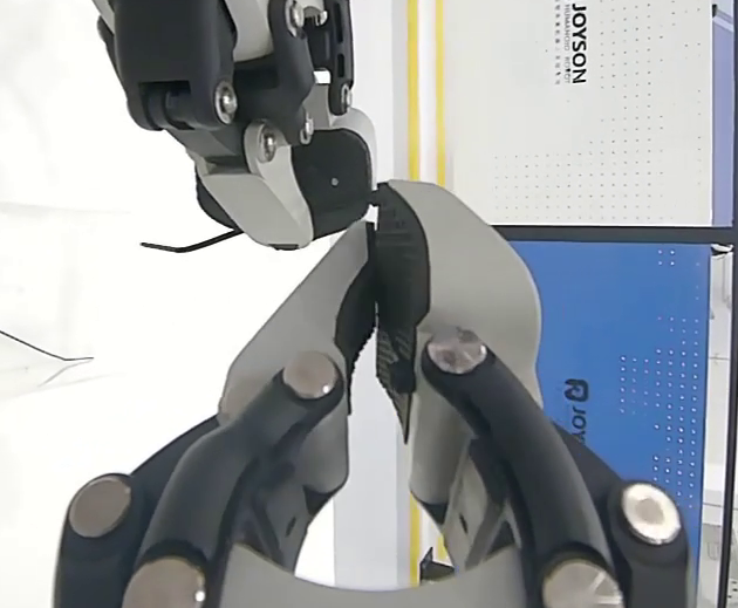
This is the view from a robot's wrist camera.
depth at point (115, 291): 37.3 centimeters
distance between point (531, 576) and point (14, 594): 37.1 centimeters
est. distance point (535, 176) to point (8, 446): 182.1 centimeters
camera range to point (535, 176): 191.5 centimeters
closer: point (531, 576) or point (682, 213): Point (531, 576)
